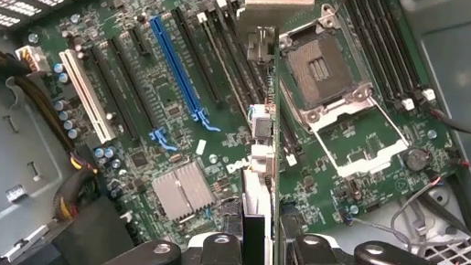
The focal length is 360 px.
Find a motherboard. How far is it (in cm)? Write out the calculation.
Pixel: (153, 49)
Edge pixels: (89, 151), (407, 26)
Span in pixels = √((407 − 89)² + (151 − 26)²) = 342 px
Physical span ≈ 31.0 cm
Depth = focal length × physical span ÷ span in pixels = 360 × 31.0 ÷ 342 = 32.6 cm
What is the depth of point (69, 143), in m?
0.32
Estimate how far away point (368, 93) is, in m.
0.33
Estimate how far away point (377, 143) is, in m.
0.33
